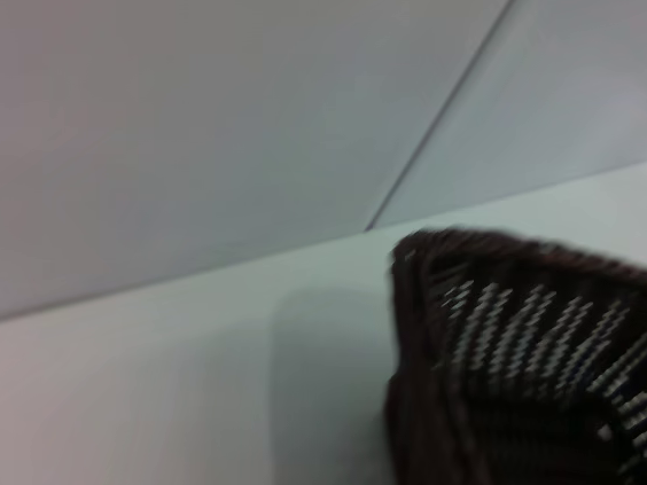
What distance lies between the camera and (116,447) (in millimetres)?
283

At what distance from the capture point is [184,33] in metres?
0.247

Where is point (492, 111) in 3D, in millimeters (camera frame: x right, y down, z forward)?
(101, -79, 422)

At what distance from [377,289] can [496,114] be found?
0.129 metres

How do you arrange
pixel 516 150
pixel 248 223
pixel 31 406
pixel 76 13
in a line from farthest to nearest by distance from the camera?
1. pixel 516 150
2. pixel 248 223
3. pixel 31 406
4. pixel 76 13

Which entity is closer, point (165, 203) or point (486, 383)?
point (165, 203)

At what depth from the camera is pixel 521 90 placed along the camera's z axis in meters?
0.421

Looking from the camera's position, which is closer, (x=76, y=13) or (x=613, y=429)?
(x=76, y=13)

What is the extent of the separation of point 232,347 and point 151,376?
4.3cm

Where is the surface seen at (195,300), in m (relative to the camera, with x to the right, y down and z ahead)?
(-0.064, 0.029, 0.350)

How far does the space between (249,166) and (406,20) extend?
0.095m

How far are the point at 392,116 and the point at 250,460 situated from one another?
0.183m

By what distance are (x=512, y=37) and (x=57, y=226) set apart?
0.244 meters

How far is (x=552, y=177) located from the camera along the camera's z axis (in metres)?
0.575

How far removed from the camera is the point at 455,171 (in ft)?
1.497

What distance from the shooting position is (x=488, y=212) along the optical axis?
0.515 m

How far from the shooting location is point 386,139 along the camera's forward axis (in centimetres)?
37.5

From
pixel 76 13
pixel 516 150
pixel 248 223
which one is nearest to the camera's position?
pixel 76 13

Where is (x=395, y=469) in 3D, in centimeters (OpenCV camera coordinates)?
(3.4, 10.7, 32.9)

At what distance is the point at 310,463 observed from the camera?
31.3 centimetres

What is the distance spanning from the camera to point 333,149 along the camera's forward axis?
0.353 meters

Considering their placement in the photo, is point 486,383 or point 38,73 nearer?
point 38,73

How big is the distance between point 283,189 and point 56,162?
4.91 inches
